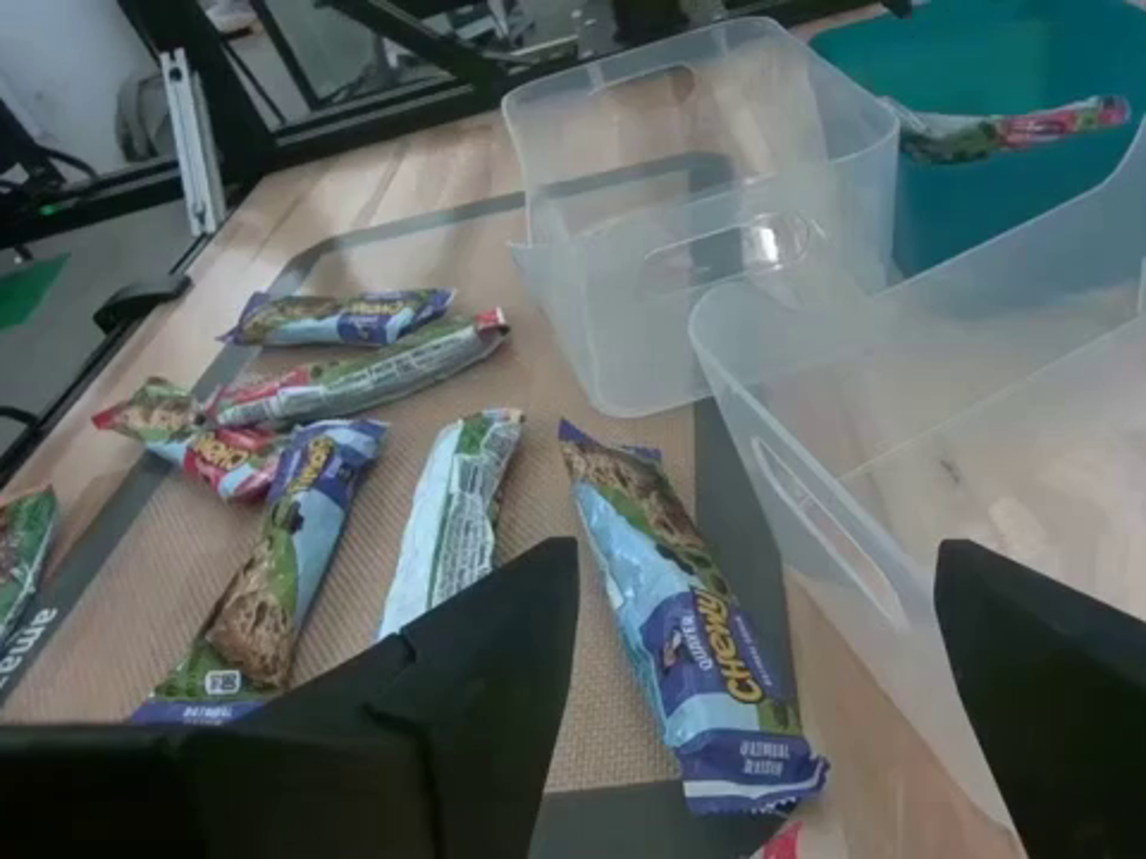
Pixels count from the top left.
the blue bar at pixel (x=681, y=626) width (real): 3.0cm
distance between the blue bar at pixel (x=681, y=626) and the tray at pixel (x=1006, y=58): 36.4cm
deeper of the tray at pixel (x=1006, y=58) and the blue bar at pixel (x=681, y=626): the tray
